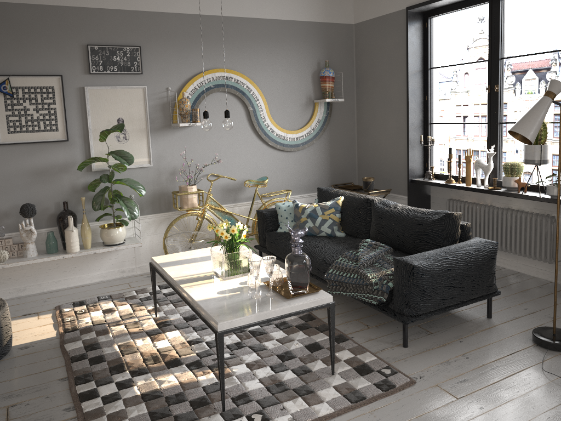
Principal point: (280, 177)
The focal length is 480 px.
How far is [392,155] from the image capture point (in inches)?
219

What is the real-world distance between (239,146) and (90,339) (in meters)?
2.60

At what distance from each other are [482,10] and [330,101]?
132 ft

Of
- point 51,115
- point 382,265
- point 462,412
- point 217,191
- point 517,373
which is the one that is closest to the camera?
point 462,412

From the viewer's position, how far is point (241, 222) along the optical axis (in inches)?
216

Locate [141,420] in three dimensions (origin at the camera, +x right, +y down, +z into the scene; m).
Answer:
(-0.72, 1.25, 2.50)

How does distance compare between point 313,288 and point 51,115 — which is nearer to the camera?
point 313,288

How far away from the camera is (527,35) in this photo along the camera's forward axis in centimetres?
3681

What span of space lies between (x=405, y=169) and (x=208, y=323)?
3434 mm

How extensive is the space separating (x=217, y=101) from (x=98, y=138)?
129 centimetres

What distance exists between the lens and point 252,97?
536 cm

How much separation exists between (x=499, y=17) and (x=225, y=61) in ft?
8.91

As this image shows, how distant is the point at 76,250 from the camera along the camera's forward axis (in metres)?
4.40

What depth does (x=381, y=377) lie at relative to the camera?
2.82 m

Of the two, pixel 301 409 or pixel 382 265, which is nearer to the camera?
pixel 301 409

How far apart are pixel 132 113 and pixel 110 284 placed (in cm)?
168

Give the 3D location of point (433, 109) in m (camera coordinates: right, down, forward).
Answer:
(1.71, -0.76, 5.42)

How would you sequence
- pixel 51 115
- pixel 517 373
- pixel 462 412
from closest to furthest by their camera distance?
pixel 462 412, pixel 517 373, pixel 51 115

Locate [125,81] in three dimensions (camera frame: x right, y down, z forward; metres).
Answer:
(-1.52, -0.94, 4.74)

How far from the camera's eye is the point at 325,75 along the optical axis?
222 inches

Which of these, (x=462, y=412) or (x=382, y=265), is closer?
(x=462, y=412)

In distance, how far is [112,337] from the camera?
137 inches

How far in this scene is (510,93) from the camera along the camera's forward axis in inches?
1516
